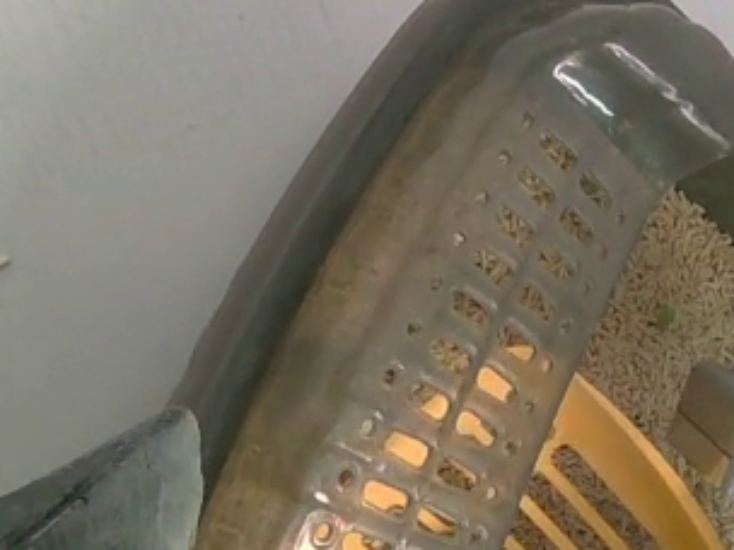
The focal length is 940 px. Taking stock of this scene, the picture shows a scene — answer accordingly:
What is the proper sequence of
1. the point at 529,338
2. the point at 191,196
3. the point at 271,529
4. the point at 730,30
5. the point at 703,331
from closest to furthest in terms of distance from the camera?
the point at 271,529 → the point at 529,338 → the point at 191,196 → the point at 703,331 → the point at 730,30

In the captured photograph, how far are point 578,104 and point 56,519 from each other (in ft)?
0.450

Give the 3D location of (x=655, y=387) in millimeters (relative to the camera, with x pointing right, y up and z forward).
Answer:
(93, -36, 293)

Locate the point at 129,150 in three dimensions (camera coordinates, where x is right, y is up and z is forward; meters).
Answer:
(-0.053, 0.028, 0.224)

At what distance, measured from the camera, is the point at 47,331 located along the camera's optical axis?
8.43 inches

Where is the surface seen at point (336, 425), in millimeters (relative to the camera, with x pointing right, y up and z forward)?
(-5, -27, 171)

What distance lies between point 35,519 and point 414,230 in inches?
3.72

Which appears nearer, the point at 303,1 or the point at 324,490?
the point at 324,490

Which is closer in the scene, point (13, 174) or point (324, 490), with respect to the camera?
point (324, 490)

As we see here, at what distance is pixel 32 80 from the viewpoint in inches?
8.38

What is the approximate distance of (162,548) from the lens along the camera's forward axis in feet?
0.444

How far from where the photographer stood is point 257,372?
0.169 m

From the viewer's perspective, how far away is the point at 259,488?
166mm

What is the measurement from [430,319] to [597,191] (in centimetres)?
5.2

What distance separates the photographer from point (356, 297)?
0.174 m

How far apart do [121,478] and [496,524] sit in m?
0.094

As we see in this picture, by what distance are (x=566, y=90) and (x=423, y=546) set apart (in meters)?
0.098

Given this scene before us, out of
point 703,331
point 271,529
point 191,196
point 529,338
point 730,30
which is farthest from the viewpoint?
point 730,30

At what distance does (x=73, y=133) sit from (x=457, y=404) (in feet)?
0.343

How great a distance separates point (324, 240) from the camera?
176 millimetres

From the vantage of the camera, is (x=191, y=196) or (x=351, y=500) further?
(x=191, y=196)

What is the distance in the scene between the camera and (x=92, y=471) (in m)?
0.119

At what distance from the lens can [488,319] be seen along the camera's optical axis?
18.7cm
